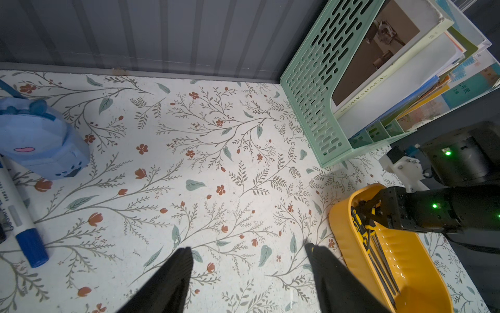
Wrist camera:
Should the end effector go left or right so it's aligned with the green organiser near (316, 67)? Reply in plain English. Relative to my fingers, the green organiser is on my right.
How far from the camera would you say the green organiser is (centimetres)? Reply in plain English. The green organiser appears at a camera distance of 37.4 centimetres.
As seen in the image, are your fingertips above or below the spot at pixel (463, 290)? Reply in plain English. In the image, the fingertips are above the spot at pixel (463, 290).
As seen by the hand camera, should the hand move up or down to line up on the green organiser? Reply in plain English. To point straight at the green organiser, the robot's hand shifts in its camera picture up.
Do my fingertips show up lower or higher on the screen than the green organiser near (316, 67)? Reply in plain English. In the camera image, the fingertips appear lower than the green organiser near (316, 67).
